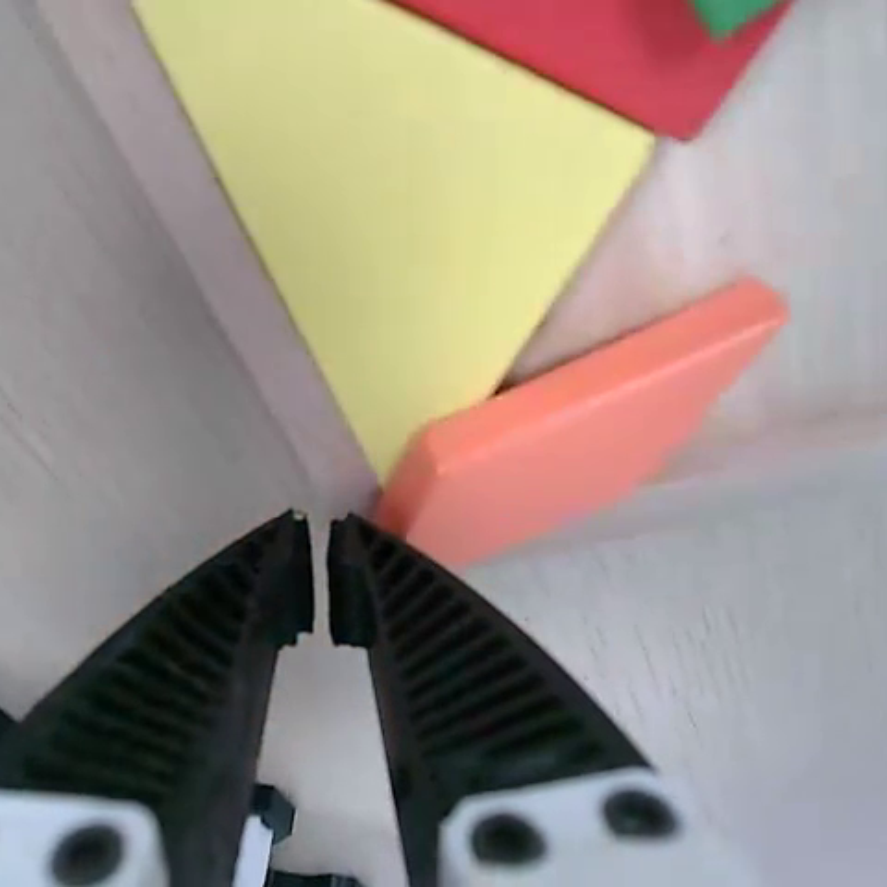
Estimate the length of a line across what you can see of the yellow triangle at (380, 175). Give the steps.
Actual size ≈ 4.1 cm
Opposite edges: (256, 241), (550, 85)
Apparent size = √((550 − 256)² + (241 − 85)²) = 333 px
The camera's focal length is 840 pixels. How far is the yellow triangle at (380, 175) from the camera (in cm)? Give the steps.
Distance = focal length × actual size / apparent size = 840 × 4.1 / 333 = 10.3 cm
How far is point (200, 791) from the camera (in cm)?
8.2
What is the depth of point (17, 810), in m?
0.075
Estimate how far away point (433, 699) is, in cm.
9.2
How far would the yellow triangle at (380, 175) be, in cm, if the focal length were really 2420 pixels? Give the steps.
Distance = focal length × actual size / apparent size = 2420 × 4.1 / 333 = 29.8 cm
